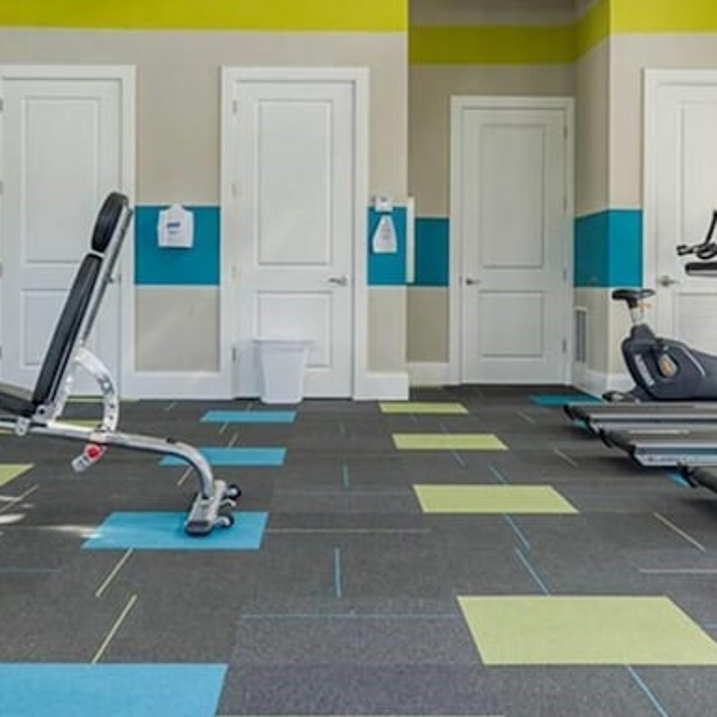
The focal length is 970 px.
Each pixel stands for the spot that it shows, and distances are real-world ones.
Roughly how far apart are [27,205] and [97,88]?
3.40 feet

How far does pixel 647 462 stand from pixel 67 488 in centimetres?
263

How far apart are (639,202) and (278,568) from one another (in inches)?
204

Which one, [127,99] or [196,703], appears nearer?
[196,703]

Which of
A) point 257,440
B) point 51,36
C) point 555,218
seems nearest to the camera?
point 257,440

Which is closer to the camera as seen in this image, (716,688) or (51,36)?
(716,688)

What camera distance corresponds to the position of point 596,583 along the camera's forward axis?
9.94 feet

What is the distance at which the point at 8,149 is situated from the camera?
715 cm

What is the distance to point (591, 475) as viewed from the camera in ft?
15.2

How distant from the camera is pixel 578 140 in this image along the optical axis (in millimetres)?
8289

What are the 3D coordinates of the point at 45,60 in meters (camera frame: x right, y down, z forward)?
(-2.36, -2.24, 7.09)

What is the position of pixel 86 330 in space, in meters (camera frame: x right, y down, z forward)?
(-0.97, -0.10, 3.43)

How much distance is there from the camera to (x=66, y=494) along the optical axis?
164 inches

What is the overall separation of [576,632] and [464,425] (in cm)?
360

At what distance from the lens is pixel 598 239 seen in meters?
7.62

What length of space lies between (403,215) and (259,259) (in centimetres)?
114

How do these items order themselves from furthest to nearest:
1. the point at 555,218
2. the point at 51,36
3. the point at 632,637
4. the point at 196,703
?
the point at 555,218 → the point at 51,36 → the point at 632,637 → the point at 196,703

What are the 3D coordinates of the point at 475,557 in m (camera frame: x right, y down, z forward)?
(0.39, 0.66, 3.30)

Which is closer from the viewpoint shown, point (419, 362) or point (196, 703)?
point (196, 703)

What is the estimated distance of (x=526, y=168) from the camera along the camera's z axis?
331 inches

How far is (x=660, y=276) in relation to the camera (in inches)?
292

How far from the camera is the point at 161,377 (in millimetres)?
7321

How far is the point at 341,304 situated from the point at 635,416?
2.65m
